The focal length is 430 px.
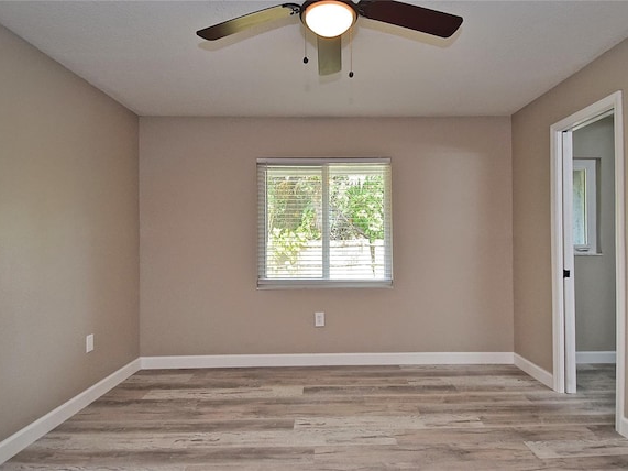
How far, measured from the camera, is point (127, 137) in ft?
12.4

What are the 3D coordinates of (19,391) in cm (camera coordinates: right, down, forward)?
(-166, 88, 247)

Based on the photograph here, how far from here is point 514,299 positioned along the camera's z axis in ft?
12.9

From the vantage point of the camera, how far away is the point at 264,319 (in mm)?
3966

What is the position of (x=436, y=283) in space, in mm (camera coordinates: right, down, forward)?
(1142, 447, 3952)

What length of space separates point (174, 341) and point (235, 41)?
2.70m

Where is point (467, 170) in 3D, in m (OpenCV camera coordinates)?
(1.44, -0.61, 3.96)

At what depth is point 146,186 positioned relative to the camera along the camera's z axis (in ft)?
13.1

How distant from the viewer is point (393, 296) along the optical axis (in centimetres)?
396

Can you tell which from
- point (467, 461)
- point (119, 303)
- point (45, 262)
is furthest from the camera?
point (119, 303)

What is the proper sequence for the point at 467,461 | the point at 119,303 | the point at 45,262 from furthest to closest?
the point at 119,303, the point at 45,262, the point at 467,461

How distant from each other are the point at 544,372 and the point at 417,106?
7.95 ft

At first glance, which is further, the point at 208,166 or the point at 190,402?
the point at 208,166

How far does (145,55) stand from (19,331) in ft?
5.89

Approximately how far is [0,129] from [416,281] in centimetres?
324

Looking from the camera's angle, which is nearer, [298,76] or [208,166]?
[298,76]

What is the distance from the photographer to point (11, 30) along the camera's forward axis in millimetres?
2406

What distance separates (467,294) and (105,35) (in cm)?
345

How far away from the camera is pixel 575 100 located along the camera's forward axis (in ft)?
9.64

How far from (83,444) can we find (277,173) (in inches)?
98.9

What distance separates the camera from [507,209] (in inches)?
156

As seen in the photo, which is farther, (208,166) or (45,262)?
(208,166)

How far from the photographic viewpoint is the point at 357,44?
257 cm
